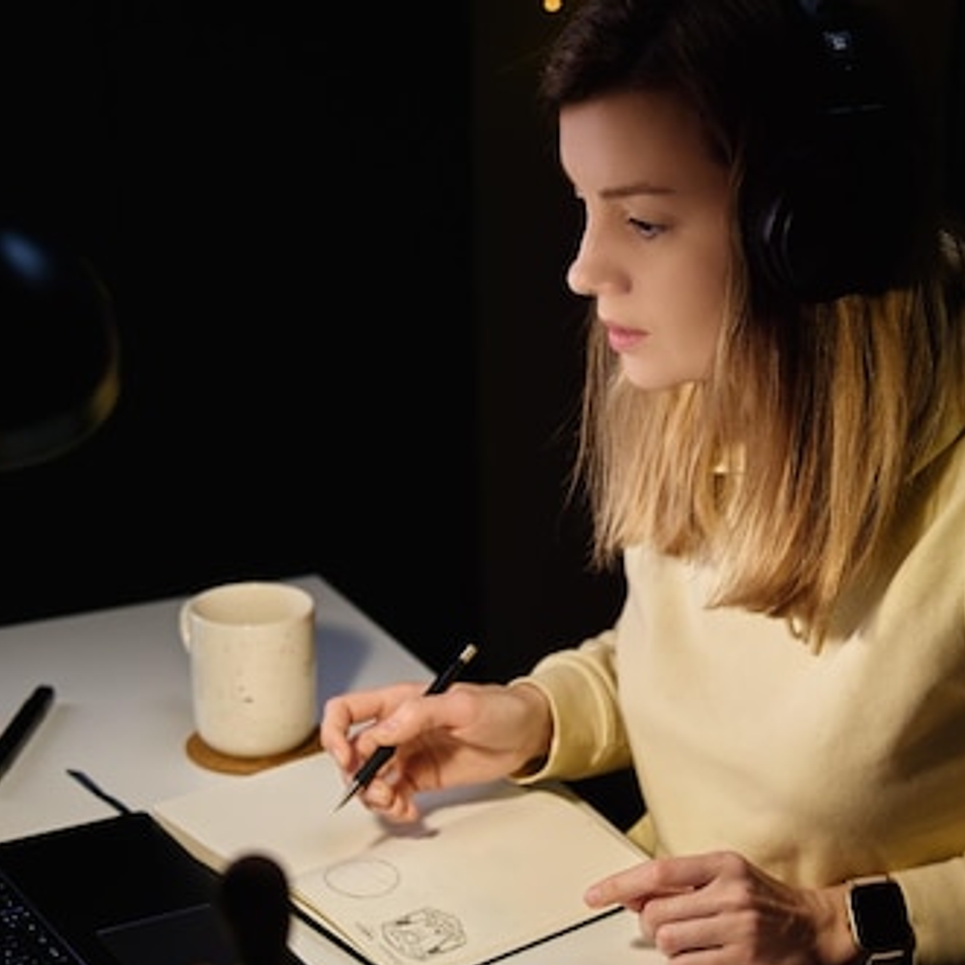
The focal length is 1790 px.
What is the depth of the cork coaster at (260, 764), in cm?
145.2
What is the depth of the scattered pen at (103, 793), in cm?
138.8
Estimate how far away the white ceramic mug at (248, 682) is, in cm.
143.6
